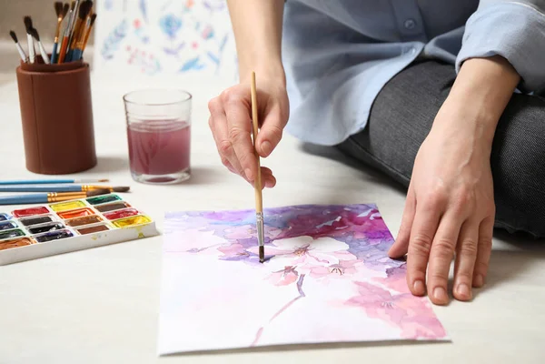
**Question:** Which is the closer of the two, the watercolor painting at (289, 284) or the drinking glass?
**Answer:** Going with the watercolor painting.

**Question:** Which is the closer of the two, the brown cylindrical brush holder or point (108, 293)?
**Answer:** Going with point (108, 293).

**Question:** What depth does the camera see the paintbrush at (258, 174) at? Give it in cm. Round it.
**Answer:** I'd say 98 cm.

